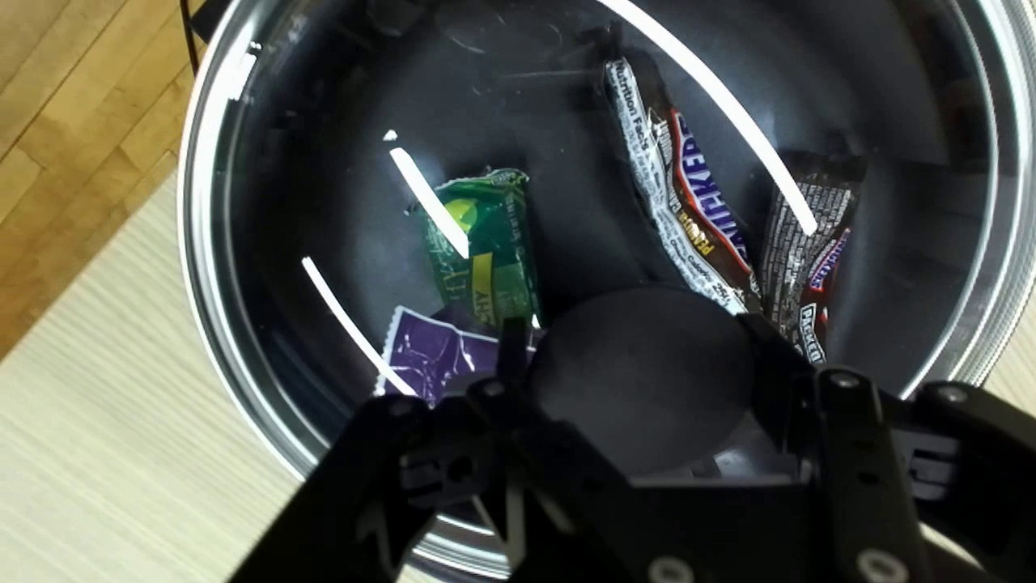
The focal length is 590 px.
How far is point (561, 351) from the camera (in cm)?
14.6
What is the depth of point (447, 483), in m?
0.113
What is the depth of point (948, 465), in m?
0.113
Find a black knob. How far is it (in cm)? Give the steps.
Location: (639, 380)
Endpoints: (567, 312), (729, 434)
Size in pixels = sqrt((729 - 567)^2 + (434 - 312)^2) = 203 px
Real size ≈ 4.9 cm
Depth = focal length * real size / size in pixels = 590 * 4.9 / 203 = 14.2 cm
